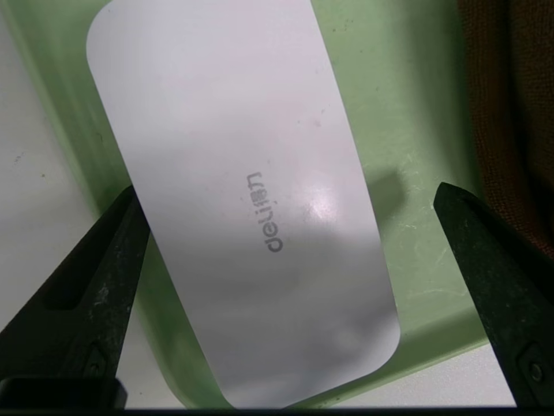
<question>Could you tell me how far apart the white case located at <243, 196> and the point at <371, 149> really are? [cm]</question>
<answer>5.7 centimetres</answer>
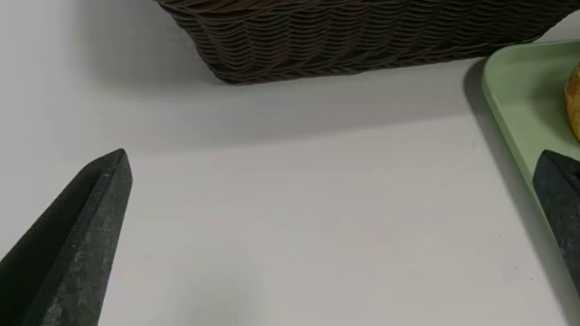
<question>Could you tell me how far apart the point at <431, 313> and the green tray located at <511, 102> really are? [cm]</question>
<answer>15.4 centimetres</answer>
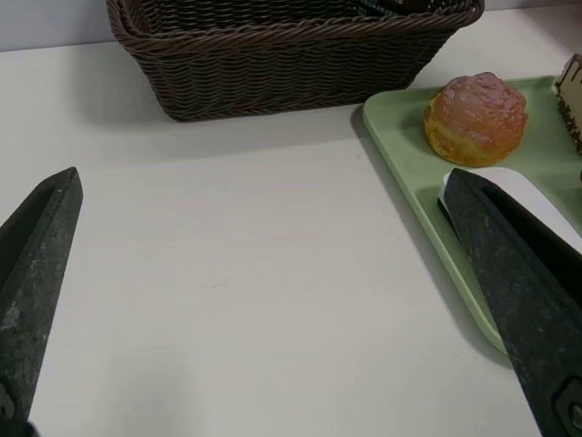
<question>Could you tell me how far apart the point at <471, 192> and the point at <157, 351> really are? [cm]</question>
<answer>22.1 centimetres</answer>
